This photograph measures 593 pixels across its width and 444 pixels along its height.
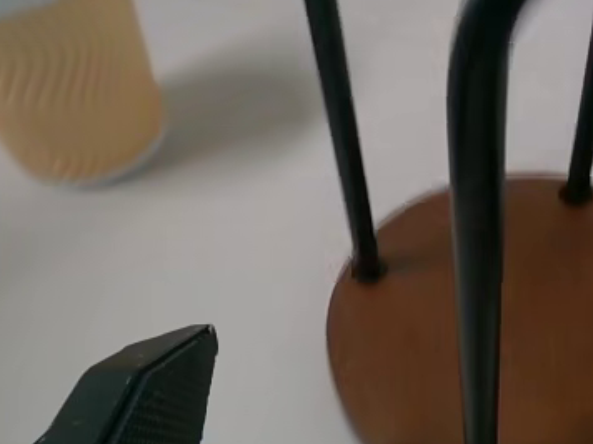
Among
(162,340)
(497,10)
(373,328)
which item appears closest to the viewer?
(497,10)

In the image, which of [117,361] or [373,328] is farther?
[373,328]

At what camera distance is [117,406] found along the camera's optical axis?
0.234ft

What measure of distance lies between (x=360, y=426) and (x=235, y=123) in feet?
0.443

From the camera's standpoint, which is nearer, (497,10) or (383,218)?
(497,10)

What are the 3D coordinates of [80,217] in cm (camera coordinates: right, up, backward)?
(-7.3, 0.1, -23.4)

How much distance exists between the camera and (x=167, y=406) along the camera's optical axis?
82 millimetres

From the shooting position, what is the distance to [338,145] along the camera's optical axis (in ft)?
0.515

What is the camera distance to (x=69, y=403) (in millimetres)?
74

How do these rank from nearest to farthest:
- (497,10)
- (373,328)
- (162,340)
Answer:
(497,10)
(162,340)
(373,328)

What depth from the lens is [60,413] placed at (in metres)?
0.073

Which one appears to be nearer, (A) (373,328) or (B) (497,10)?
(B) (497,10)

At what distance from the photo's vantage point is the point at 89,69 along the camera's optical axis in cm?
22.6

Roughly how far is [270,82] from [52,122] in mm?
82

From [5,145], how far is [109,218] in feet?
0.156

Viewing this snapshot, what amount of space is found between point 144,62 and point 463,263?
17.6 centimetres

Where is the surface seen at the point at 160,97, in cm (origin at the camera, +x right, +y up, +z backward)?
(-5.0, 4.6, -25.6)

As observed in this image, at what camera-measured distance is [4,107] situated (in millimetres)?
226

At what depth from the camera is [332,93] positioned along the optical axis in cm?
14.8

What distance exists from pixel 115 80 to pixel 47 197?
0.161 ft

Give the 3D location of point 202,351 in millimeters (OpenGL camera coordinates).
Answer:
(-14, -19, -97)

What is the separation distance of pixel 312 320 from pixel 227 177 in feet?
0.239

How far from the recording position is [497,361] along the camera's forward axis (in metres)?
0.109
